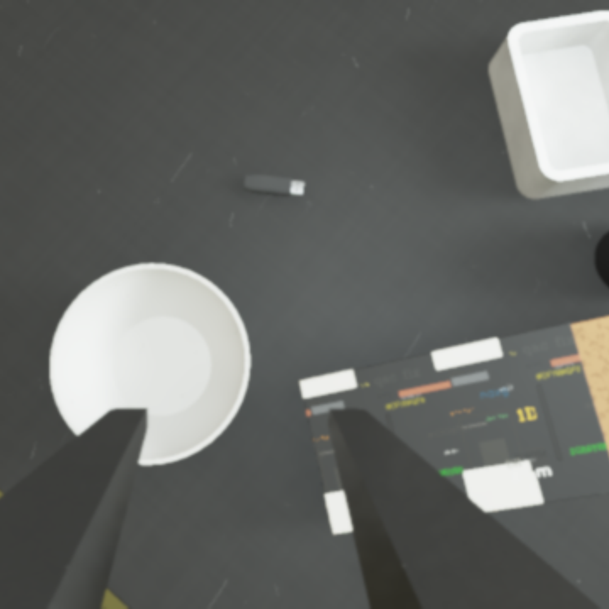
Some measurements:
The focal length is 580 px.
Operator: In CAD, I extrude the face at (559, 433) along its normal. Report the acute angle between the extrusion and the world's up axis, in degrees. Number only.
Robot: 17
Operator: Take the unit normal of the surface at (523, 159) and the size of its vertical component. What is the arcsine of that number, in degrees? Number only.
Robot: 0
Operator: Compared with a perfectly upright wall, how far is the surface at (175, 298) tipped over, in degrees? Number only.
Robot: 35
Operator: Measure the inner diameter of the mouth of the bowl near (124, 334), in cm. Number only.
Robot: 9.6
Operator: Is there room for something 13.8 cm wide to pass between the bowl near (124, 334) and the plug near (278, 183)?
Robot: no
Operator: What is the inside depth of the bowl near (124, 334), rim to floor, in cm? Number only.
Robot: 3.4
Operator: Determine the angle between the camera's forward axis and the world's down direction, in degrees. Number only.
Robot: 10
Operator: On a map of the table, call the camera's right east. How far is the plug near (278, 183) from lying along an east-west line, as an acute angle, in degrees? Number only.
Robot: 6
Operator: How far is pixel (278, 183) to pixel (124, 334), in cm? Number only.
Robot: 12.3
